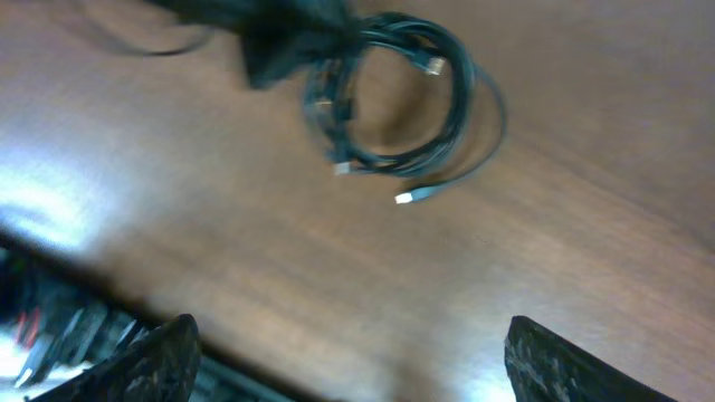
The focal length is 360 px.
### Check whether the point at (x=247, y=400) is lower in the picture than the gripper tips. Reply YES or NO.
YES.

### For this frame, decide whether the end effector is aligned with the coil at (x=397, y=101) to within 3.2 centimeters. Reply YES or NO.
NO

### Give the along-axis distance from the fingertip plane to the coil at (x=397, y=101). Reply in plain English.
The axial distance from the jaws to the coil at (x=397, y=101) is 33.3 centimeters.

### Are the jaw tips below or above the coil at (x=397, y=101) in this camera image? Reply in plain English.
In the camera image, the jaw tips are below the coil at (x=397, y=101).

